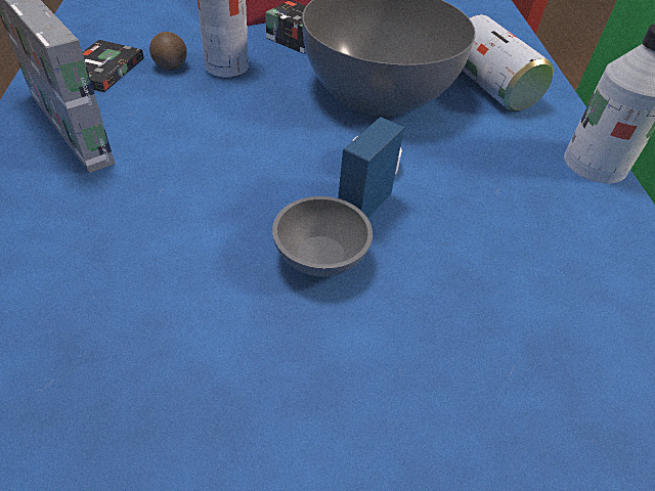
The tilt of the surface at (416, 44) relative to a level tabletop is 59 deg.
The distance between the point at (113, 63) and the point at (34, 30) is 0.193m.
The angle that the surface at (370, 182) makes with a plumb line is 0 deg.
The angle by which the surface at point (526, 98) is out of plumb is 0 deg.
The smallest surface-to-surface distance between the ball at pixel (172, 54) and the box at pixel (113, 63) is 0.019m.
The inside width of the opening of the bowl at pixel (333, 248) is 0.074m.
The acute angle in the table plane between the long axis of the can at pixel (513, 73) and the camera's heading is 29 deg.
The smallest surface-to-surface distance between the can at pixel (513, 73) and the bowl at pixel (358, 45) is 0.019m.
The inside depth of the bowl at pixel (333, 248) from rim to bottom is 0.029m.
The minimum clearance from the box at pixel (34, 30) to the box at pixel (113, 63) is 0.015m.
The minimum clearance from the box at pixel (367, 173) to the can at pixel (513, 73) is 0.198m.
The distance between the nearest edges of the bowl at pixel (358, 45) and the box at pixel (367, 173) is 0.081m.
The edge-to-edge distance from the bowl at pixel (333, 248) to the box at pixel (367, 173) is 0.006m.
